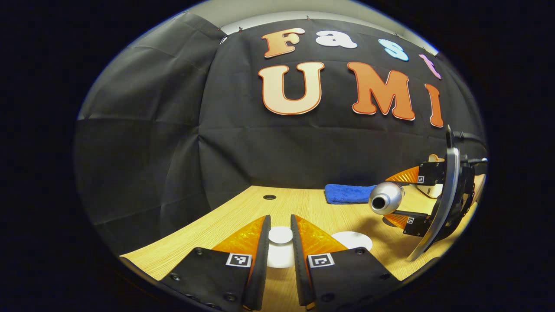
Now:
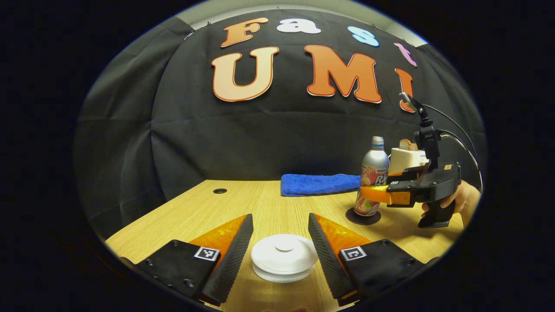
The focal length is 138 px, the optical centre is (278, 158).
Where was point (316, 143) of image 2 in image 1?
[359, 157]
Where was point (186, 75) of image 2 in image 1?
[233, 84]
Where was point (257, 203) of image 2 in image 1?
[307, 210]
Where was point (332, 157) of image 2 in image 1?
[371, 170]
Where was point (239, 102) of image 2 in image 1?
[290, 115]
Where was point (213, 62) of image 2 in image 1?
[260, 73]
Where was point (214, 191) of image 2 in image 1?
[264, 197]
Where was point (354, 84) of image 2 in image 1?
[392, 102]
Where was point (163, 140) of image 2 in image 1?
[211, 146]
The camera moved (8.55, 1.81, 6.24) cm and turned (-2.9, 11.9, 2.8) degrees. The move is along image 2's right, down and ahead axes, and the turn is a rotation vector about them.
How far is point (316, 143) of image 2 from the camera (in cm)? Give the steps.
In image 1: (359, 157)
Lens distortion: too large to triangulate
Depth by eye ≈ 56.6 cm
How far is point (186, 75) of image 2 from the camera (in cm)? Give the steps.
In image 1: (233, 84)
Lens distortion: too large to triangulate
Depth by eye ≈ 45.9 cm
